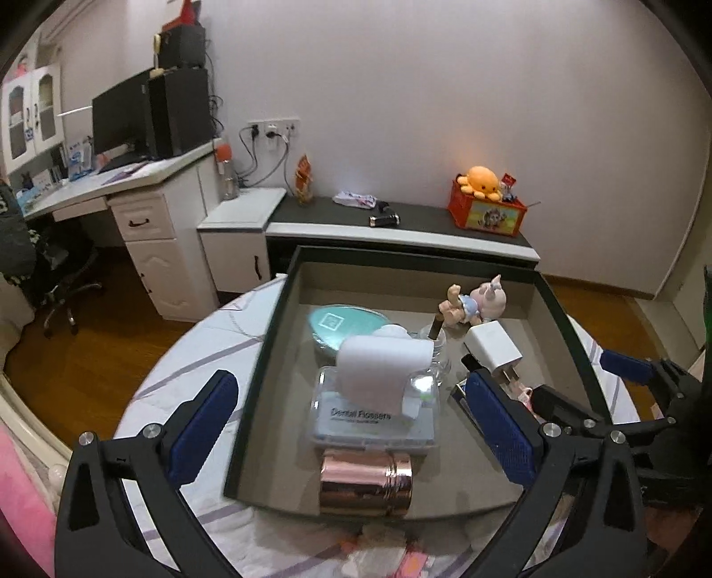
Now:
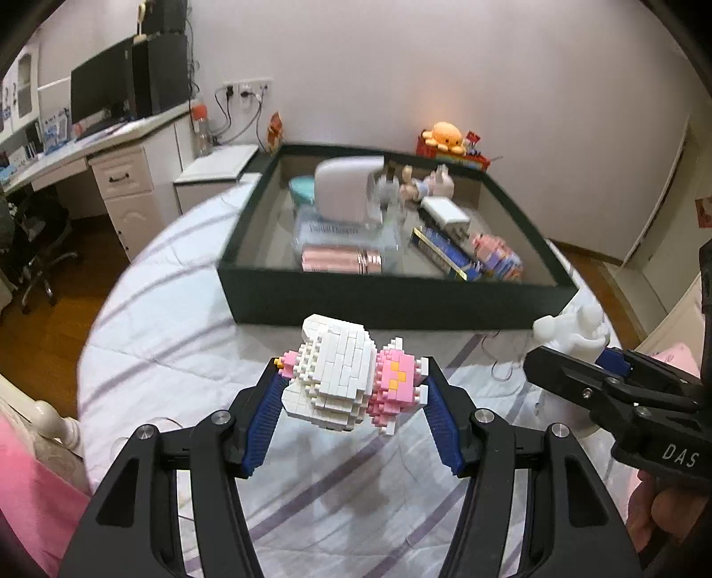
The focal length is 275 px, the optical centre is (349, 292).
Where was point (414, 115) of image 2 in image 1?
[446, 155]
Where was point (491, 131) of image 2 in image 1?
[526, 171]
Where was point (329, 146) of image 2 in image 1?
[358, 252]
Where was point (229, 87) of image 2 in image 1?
[255, 126]
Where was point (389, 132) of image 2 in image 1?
[422, 176]
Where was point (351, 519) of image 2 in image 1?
out of view
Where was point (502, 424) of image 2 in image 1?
on the gripper
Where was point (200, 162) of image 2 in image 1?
[225, 207]
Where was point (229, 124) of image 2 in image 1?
[255, 166]
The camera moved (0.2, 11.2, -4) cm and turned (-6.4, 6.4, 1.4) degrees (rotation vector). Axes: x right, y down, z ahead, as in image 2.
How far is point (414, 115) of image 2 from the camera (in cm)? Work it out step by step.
In image 1: (446, 155)
Lens distortion: too large to triangulate
Depth ≈ 112.2 cm
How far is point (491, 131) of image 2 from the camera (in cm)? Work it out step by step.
In image 1: (526, 171)
Lens distortion: too large to triangulate
Depth ≈ 115.5 cm
